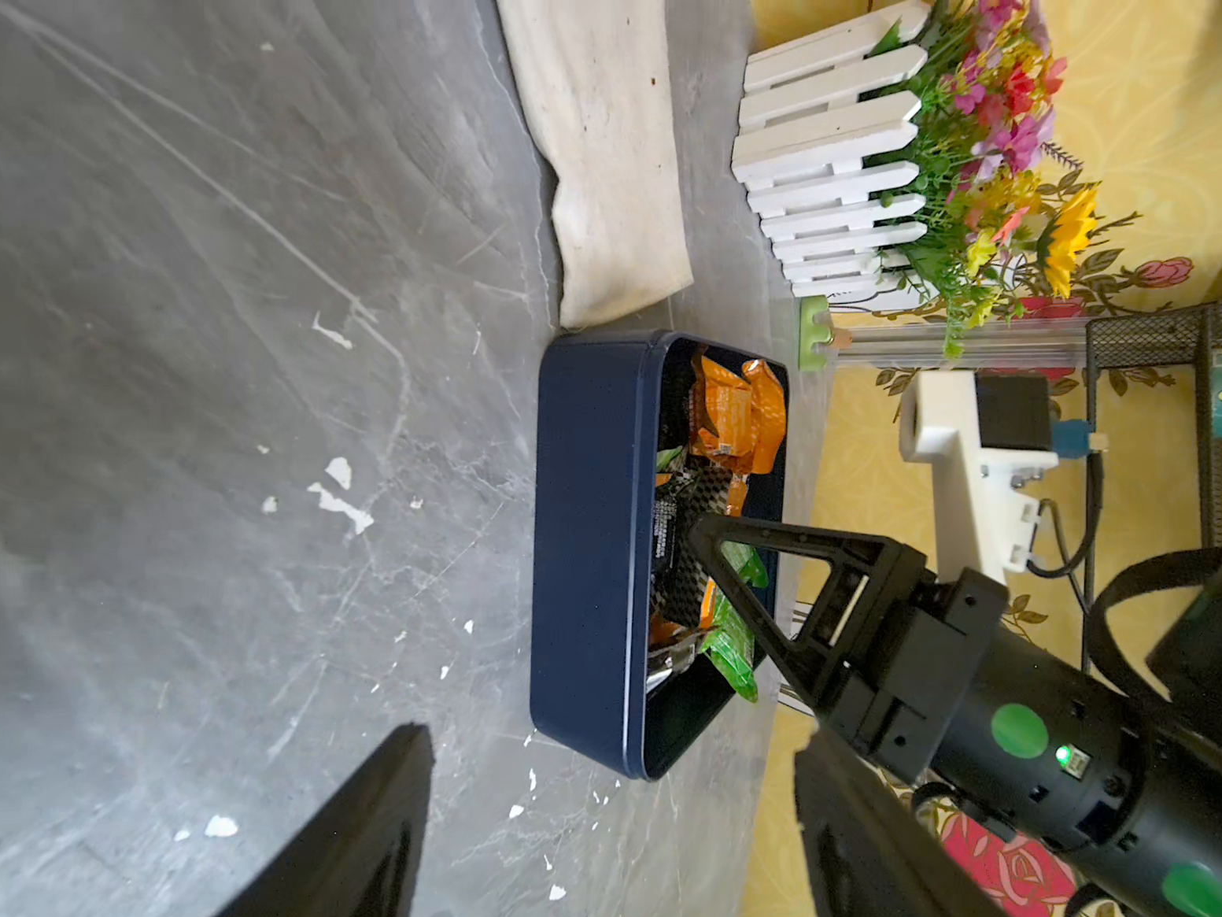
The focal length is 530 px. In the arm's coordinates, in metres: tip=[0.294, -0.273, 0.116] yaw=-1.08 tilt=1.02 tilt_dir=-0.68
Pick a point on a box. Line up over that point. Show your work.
Box: at (580, 556)
Where the gripper would land: (295, 611)
Error right in the picture ~ 0.103 m
Error up in the picture ~ -0.006 m (measured parallel to the ground, though from here the point appears above the landing spot)
Picture right, in the arm's axes = (cos(yaw), sin(yaw)) = (cos(-1.08), sin(-1.08)) = (0.471, -0.882)
Picture up, in the arm's axes = (-sin(yaw), cos(yaw)) = (0.882, 0.471)
Move = error right * picture right + error up * picture up = 0.103 * (0.471, -0.882) + (-0.006) * (0.882, 0.471) = (0.043, -0.094) m
Goal = tip + move = (0.294, -0.273) + (0.043, -0.094) = (0.337, -0.367) m
Length of the move = sqrt(0.043**2 + (-0.094)**2) = 0.103 m
Lined up to begin with (within 0.02 m)? 0.103 >= 0.02, so no
